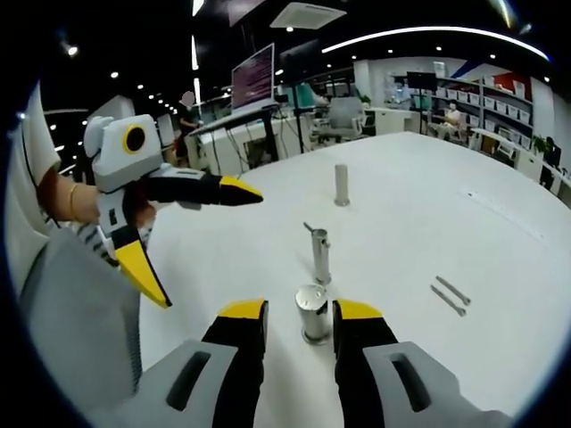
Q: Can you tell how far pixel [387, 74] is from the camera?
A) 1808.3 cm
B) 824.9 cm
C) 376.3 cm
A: C
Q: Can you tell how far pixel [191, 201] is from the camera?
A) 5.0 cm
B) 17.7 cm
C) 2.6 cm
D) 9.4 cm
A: B
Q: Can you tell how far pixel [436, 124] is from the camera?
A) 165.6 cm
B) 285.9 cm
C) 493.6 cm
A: B
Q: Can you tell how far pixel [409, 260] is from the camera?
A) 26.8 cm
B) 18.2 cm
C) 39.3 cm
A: B
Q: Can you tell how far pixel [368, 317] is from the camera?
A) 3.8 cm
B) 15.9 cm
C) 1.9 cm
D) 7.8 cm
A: D
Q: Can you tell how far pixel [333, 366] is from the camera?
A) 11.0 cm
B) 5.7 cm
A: A
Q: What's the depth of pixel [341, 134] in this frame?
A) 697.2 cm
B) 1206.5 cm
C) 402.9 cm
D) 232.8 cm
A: D
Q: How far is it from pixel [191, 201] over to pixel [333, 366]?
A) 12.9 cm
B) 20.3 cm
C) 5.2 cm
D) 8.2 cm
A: B
